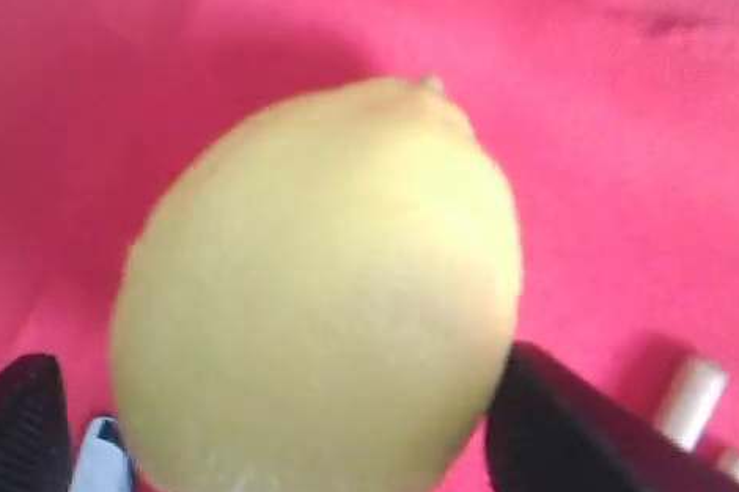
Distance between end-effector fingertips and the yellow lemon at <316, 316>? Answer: Measured from the fingertips, the yellow lemon at <316, 316> is 1.1in away.
